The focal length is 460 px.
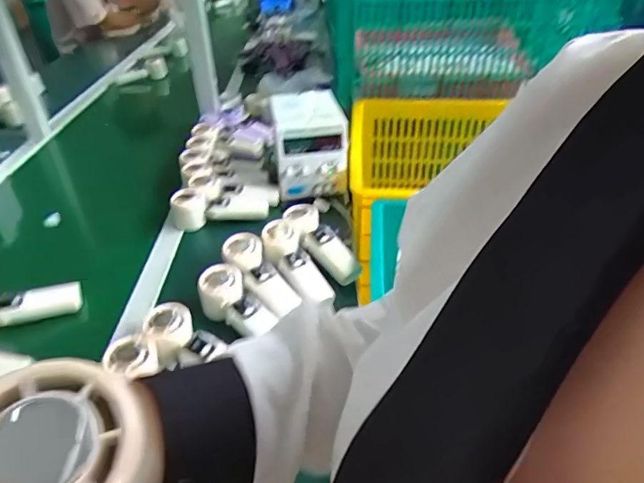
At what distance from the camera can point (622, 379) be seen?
0.455ft

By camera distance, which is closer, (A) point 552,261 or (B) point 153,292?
(A) point 552,261

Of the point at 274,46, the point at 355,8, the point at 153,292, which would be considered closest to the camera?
the point at 153,292

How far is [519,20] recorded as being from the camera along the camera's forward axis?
1074mm

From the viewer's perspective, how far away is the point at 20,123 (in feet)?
3.908

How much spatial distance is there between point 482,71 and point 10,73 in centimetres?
124.9

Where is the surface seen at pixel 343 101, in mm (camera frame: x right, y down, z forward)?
(56, -361, 1190)

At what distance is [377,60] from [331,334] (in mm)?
991

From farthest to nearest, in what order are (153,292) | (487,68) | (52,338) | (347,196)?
(487,68) > (347,196) > (153,292) > (52,338)

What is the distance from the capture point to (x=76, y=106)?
143.2 centimetres

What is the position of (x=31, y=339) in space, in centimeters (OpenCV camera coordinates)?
(-41.6, 14.0, 66.2)

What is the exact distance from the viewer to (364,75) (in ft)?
3.816

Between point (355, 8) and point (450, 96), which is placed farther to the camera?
point (450, 96)

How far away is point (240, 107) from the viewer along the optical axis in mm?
1162

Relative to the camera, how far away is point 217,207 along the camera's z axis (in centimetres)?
82.0

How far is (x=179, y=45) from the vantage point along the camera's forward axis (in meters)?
1.786

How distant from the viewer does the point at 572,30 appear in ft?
3.560

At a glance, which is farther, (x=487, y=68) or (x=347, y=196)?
(x=487, y=68)

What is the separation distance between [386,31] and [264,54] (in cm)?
67.5

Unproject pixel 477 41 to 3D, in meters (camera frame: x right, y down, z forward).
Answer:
(0.372, -0.479, 1.107)

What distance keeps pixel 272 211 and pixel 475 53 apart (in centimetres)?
65.4

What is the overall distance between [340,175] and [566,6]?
691 millimetres

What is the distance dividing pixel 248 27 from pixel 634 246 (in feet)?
8.275
